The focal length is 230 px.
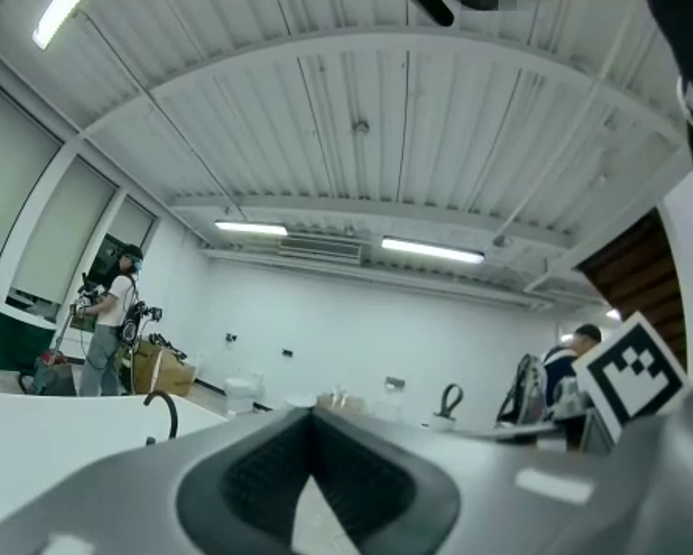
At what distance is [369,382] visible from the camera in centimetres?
325.7

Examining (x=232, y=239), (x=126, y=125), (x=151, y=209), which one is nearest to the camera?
(x=126, y=125)

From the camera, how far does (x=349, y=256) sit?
329.9cm

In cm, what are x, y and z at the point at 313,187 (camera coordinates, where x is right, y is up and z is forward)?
(-34.1, 99.9, 250.0)

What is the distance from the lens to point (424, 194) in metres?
2.329

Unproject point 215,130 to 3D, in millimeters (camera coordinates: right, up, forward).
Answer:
(-1190, 1448, 1821)

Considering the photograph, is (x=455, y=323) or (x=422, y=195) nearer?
(x=422, y=195)

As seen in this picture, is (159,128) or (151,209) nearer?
(159,128)

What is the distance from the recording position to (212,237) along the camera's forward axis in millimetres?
3886

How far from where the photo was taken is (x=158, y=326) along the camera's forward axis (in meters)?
3.014

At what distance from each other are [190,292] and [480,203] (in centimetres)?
459.0

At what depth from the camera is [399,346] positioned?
342.7 cm

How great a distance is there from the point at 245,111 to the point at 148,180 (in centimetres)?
203.2

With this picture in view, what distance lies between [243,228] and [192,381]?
7.545 ft

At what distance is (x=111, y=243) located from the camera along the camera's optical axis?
2.265 m

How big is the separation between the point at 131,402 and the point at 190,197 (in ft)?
9.817

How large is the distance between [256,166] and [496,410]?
455.4 centimetres

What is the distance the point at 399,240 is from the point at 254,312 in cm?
264.8

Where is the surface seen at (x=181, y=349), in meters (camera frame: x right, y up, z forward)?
(-3.019, -1.345, 3.524)

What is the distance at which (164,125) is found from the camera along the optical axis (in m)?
1.698

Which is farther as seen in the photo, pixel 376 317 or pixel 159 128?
pixel 376 317

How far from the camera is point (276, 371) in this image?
11.077 feet

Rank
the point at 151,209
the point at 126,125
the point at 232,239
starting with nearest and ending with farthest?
the point at 126,125
the point at 151,209
the point at 232,239
